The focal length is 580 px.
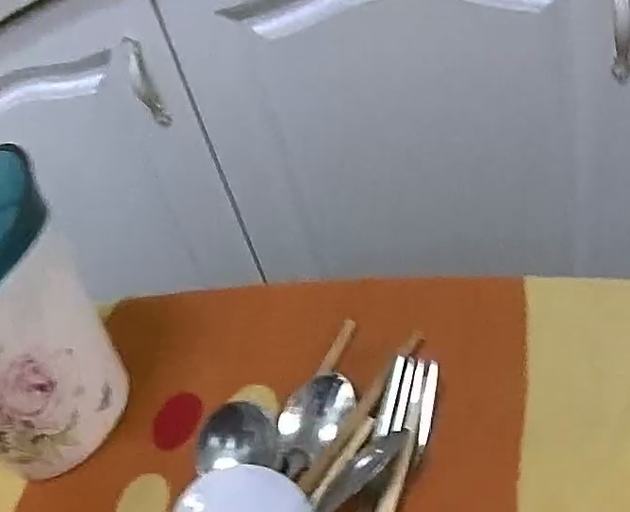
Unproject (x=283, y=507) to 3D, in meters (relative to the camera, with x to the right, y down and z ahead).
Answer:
(-0.012, 0.090, 0.196)

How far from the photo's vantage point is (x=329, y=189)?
628 millimetres

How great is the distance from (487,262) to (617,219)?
0.15 metres

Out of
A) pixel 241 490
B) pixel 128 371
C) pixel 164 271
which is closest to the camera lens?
pixel 241 490

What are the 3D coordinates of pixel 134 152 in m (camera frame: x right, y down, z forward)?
(-0.206, -0.131, 0.652)

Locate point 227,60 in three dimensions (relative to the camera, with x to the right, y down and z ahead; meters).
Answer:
(-0.087, -0.201, 0.561)

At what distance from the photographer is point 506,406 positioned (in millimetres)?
237

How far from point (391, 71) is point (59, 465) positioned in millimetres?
428

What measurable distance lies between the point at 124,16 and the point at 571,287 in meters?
0.49

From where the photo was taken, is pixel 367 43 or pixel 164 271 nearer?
pixel 367 43

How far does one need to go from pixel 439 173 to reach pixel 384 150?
0.197 ft

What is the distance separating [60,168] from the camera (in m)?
0.69

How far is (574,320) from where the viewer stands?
0.27m

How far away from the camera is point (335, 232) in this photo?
2.181 ft

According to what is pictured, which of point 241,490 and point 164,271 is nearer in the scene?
point 241,490

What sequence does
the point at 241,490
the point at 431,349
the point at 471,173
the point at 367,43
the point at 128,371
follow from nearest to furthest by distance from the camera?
the point at 241,490
the point at 431,349
the point at 128,371
the point at 367,43
the point at 471,173

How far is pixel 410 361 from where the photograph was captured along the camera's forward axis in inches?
10.17

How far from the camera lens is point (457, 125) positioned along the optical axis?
0.54 metres

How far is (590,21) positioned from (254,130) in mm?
342

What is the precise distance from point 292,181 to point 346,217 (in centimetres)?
7.1

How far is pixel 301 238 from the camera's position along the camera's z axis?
0.68 m

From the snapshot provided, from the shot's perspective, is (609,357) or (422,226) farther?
(422,226)

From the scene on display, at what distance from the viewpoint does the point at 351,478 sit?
0.715 feet
